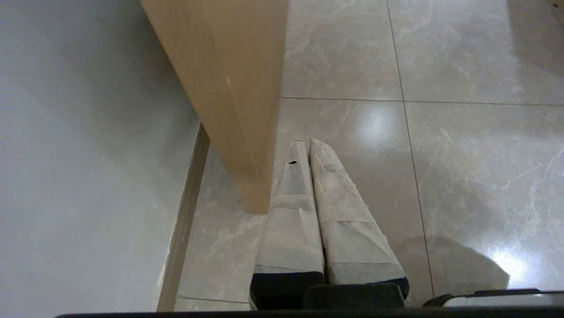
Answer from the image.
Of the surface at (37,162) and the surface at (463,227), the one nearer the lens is the surface at (37,162).
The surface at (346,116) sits 905 mm from the camera.
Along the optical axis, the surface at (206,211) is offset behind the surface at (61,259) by 409 mm.
